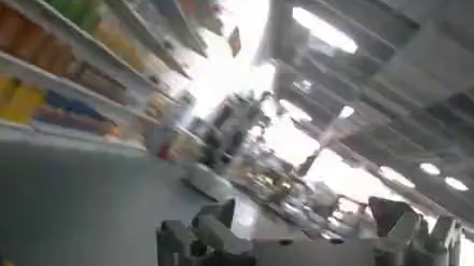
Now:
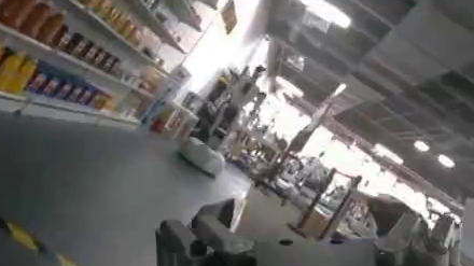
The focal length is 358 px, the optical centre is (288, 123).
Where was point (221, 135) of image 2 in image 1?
[227, 160]
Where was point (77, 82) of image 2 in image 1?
[83, 110]
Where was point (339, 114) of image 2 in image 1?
[346, 137]
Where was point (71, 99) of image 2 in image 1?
[77, 127]
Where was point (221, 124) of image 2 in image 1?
[227, 149]
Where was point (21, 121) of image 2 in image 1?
[26, 150]
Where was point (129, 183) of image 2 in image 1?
[133, 212]
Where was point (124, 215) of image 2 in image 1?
[126, 247]
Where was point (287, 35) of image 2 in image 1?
[292, 59]
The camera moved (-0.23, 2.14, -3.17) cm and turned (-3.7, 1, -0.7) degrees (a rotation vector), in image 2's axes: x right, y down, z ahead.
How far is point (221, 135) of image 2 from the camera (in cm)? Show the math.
Same point in image 1: (227, 160)
Lens distortion: small
Without the rotation = (227, 160) rotated by (3.7, -1, 0.7) degrees = (221, 136)
Disparity in y = 136 − 135 = 1 px, too small to triangulate
Estimated depth ≈ 535.6 cm
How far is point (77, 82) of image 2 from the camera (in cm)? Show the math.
Same point in image 1: (83, 110)
Lens distortion: small
Without the rotation = (83, 110) rotated by (3.7, -1, 0.7) degrees = (74, 84)
Disparity in x = 74 − 77 = -3 px, too small to triangulate
Estimated depth ≈ 272.6 cm
